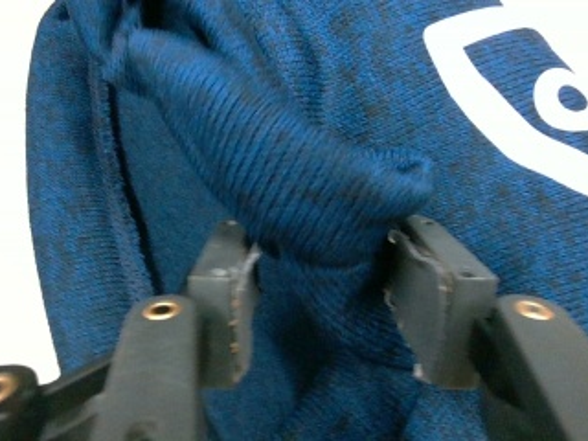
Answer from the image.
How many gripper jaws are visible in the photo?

Two

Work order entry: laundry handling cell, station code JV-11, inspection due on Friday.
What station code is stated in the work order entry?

JV-11

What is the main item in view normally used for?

Being worn as clothing

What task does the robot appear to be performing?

Grasping or handling a garment

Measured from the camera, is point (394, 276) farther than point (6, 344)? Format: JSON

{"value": false}

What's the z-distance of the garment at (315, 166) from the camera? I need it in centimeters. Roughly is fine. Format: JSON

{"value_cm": 8}

